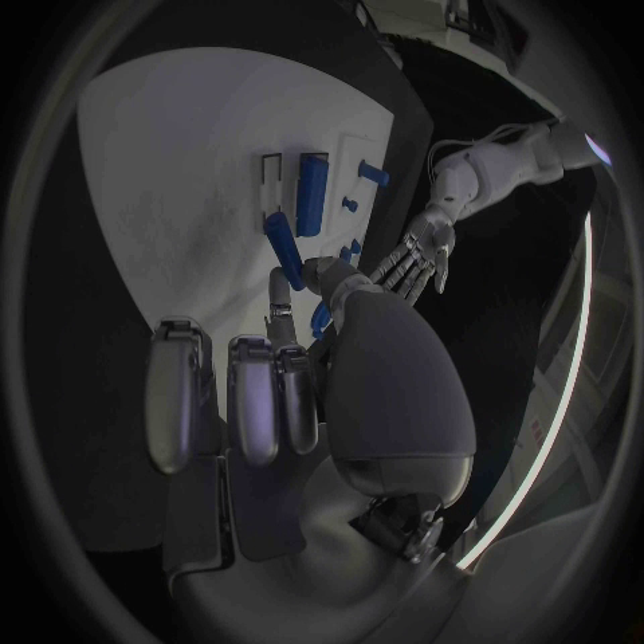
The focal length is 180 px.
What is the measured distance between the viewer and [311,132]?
0.475 ft

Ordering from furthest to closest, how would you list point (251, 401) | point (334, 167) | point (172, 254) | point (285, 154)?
point (334, 167) > point (285, 154) > point (172, 254) > point (251, 401)

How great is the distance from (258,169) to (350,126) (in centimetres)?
13.7

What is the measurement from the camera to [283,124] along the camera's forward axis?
4.74 inches

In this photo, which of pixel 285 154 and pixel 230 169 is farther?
pixel 285 154

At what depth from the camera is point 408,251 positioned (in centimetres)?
31.7

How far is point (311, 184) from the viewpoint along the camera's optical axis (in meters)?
0.141

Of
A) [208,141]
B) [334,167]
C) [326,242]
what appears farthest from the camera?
[326,242]

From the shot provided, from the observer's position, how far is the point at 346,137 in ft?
0.594

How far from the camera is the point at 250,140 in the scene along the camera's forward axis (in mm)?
110

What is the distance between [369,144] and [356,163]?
0.139 ft

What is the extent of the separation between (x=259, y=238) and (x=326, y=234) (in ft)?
0.356

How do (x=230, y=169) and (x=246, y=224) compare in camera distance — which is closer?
(x=230, y=169)

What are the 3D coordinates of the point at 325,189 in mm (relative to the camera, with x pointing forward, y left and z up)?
(153, -7, 99)

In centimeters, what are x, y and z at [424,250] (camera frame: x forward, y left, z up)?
(30.2, -20.5, 10.9)

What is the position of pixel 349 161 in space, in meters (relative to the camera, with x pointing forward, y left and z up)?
(0.207, -0.043, 0.174)

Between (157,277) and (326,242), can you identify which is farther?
(326,242)

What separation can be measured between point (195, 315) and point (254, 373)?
0.430 ft

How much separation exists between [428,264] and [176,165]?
388mm

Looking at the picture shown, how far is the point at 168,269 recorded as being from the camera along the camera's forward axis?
11.3 centimetres

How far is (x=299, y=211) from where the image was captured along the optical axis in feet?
0.523

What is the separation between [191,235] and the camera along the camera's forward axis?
0.117 m
